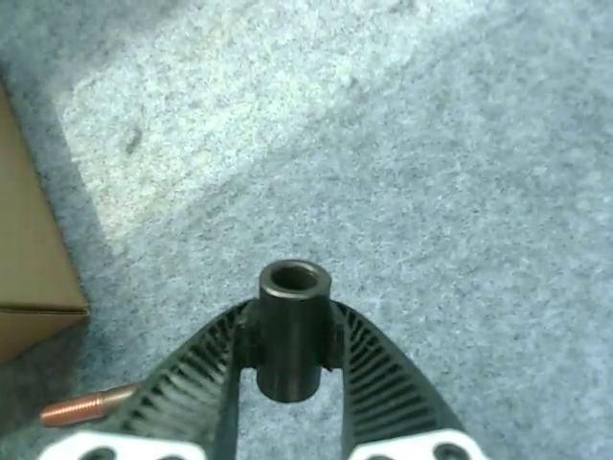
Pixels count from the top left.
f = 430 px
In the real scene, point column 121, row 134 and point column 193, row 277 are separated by 0.076 metres, point to point.
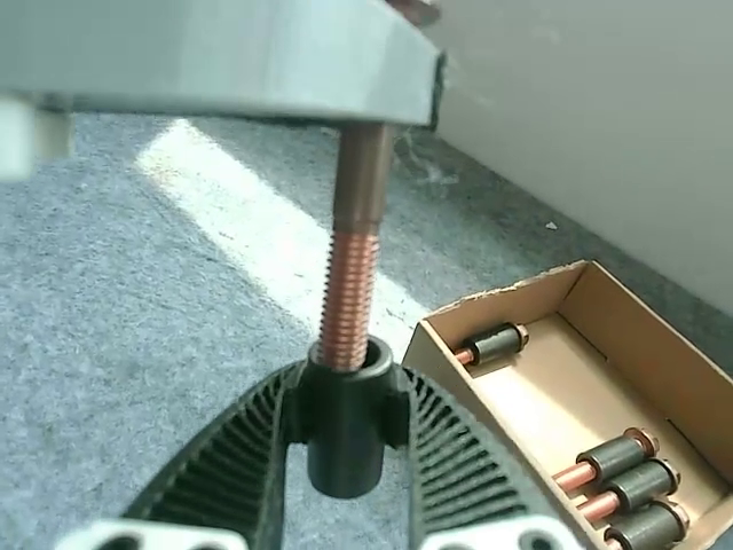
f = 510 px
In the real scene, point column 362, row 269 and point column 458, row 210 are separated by 0.363 metres, point to point.
